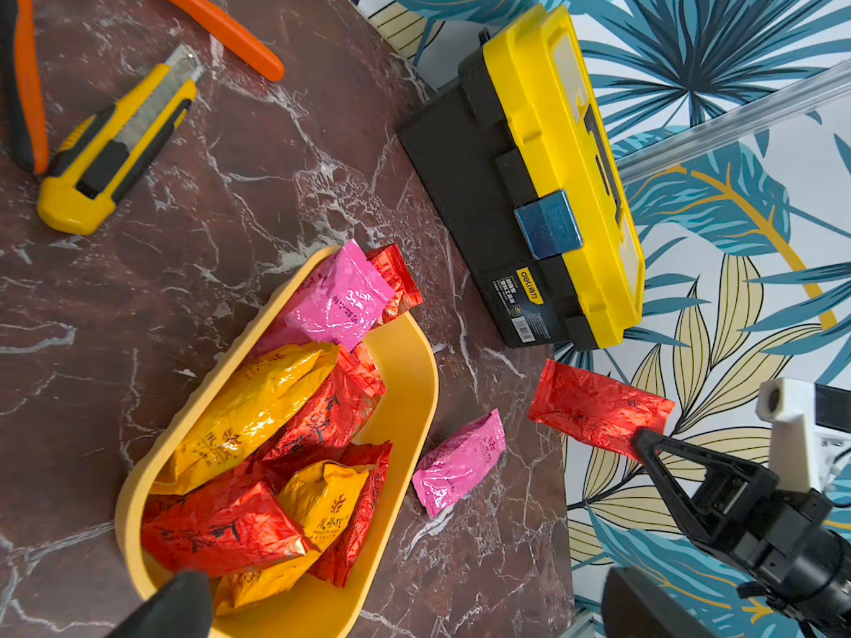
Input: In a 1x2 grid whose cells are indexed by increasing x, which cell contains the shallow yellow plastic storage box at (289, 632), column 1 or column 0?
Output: column 0
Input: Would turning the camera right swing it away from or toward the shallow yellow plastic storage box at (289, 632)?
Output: away from
